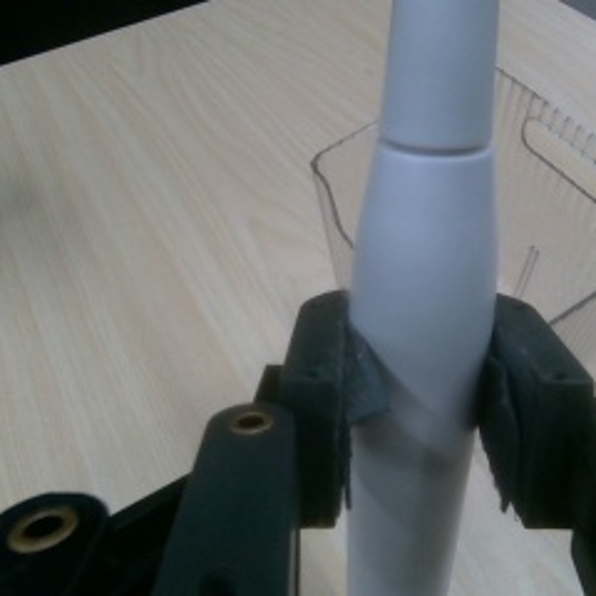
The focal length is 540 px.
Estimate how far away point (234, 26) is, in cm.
46.8
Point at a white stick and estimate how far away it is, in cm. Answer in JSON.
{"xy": [425, 254], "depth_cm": 8.0}
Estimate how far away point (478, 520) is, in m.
0.23
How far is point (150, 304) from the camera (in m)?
0.30
